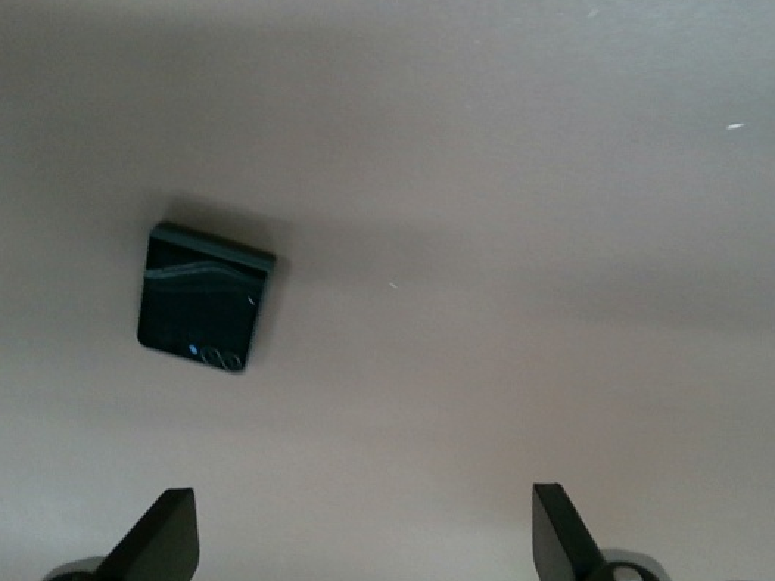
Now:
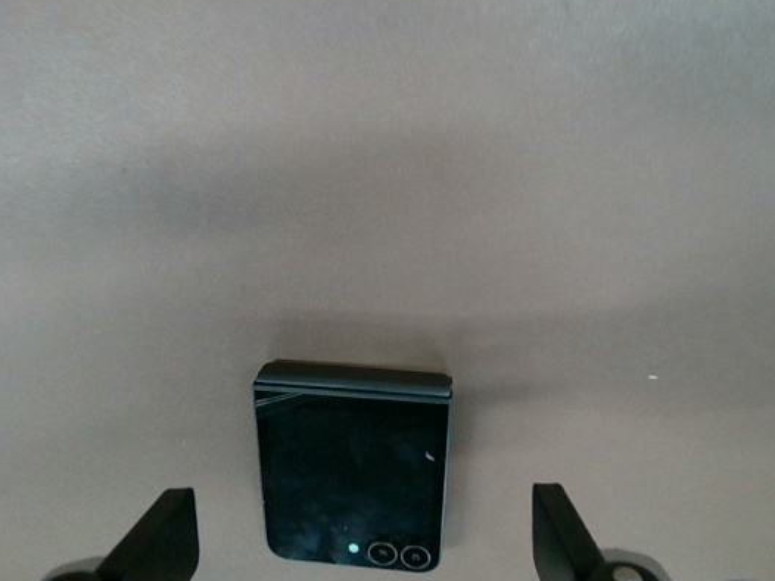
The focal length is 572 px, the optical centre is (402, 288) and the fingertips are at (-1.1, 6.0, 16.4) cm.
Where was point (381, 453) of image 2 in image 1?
[222, 292]
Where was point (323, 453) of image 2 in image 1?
[186, 284]
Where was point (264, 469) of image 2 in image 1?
[146, 287]
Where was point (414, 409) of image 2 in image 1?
[246, 269]
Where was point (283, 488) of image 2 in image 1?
[156, 301]
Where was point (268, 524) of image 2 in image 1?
[141, 321]
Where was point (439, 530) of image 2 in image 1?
[248, 348]
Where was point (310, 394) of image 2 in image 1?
[185, 246]
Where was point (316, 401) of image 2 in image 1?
[188, 252]
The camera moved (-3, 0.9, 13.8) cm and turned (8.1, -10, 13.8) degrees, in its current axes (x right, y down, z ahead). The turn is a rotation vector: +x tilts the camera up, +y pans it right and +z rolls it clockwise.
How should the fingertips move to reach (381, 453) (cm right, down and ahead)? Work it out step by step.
Same point in image 1: (222, 292)
Lens distortion: small
Without the rotation = (222, 292) rotated by (-8.1, 10, -13.8) degrees = (340, 402)
Disparity in y = 402 - 453 = -51 px
Pixels from centre = 402 - 288 = 114 px
Depth = (focal length * move down - pixels from centre * move ahead) / disparity = (572 * 0.9 - 114 * 13.8) / (-51) = (514.8 - 1573.2) / (-51) = -1058.4 / (-51) = 20.8 cm
Right of the camera = (x - centre x) * depth / focal length = (381 - 402) * 20.8 / 572 = -0.8 cm
Down from the camera = (y - centre y) * depth / focal length = (453 - 288) * 20.8 / 572 = 6.0 cm
From the fingertips = (right, down, depth) - fingertips = (-0.8, 6.0, 20.8) - (-1.1, 6.0, 16.4) = (0.3, 0.0, 4.4) cm
Between the fingers? no
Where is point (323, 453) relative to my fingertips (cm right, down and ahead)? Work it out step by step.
Same point in image 1: (186, 284)
Lens distortion: small
Without the rotation = (186, 284) rotated by (-8.1, 10, -13.8) degrees = (306, 401)
Disparity in y = 401 - 453 = -52 px
Pixels from centre = 401 - 288 = 113 px
Depth = (focal length * move down - pixels from centre * move ahead) / disparity = (572 * 0.9 - 113 * 13.8) / (-52) = (514.8 - 1559.4) / (-52) = -1044.6 / (-52) = 20.1 cm
Right of the camera = (x - centre x) * depth / focal length = (323 - 402) * 20.1 / 572 = -2.8 cm
Down from the camera = (y - centre y) * depth / focal length = (453 - 288) * 20.1 / 572 = 5.8 cm
From the fingertips = (right, down, depth) - fingertips = (-2.8, 5.8, 20.1) - (-1.1, 6.0, 16.4) = (-1.7, -0.2, 3.7) cm
Between the fingers? no
